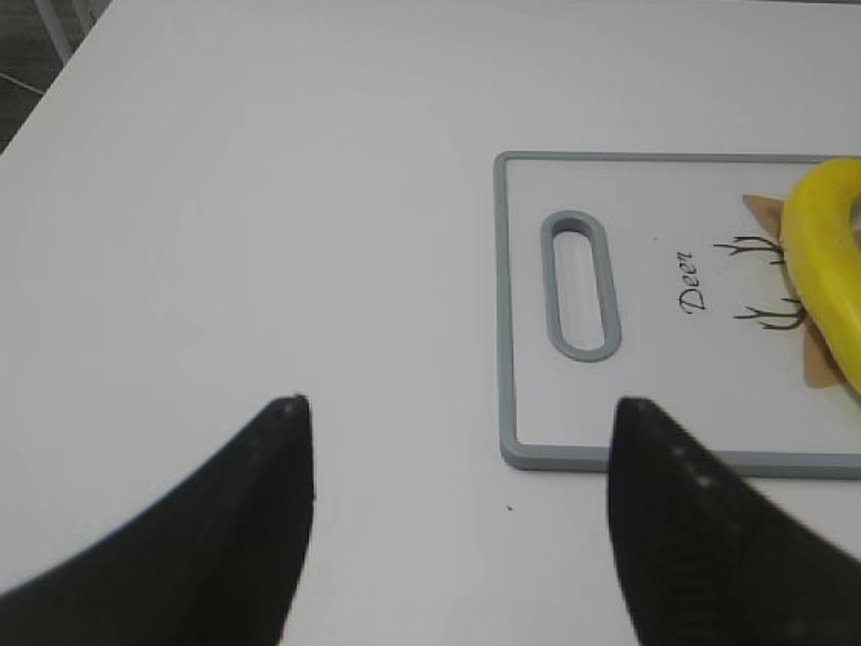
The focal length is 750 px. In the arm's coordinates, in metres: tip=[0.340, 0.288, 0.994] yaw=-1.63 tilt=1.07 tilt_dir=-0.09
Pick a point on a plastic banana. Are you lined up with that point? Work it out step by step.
Plastic banana: at (858, 294)
Spot straight below the gripper: below the picture
Gap right in the picture ≈ 0.220 m
Gap up in the picture ≈ 0.188 m
Picture right, in the arm's axes = (cos(yaw), sin(yaw)) = (cos(-1.63), sin(-1.63)) = (-0.059, -0.998)
Picture up, in the arm's axes = (-sin(yaw), cos(yaw)) = (0.998, -0.059)
Move = gap right × picture right + gap up × picture up = 0.220 × (-0.059, -0.998) + 0.188 × (0.998, -0.059) = (0.175, -0.231) m
Goal = tip + move = (0.340, 0.288) + (0.175, -0.231) = (0.515, 0.057) m
Distance to move = √(0.175² + (-0.231)²) = 0.290 m
Lined up (within 0.02 m)? 0.290 ≥ 0.02, so no
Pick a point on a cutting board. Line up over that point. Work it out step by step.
Cutting board: at (520, 308)
Spot straight below the gripper: below the picture
Gap right in the picture ≈ 0.051 m
Gap up in the picture ≈ 0.205 m
Picture right, in the arm's axes = (cos(yaw), sin(yaw)) = (cos(-1.63), sin(-1.63)) = (-0.059, -0.998)
Picture up, in the arm's axes = (-sin(yaw), cos(yaw)) = (0.998, -0.059)
Move = gap right × picture right + gap up × picture up = 0.051 × (-0.059, -0.998) + 0.205 × (0.998, -0.059) = (0.202, -0.063) m
Goal = tip + move = (0.340, 0.288) + (0.202, -0.063) = (0.542, 0.225) m
Distance to move = √(0.202² + (-0.063)²) = 0.212 m
Lined up to begin with (within 0.02 m)? 0.212 ≥ 0.02, so no
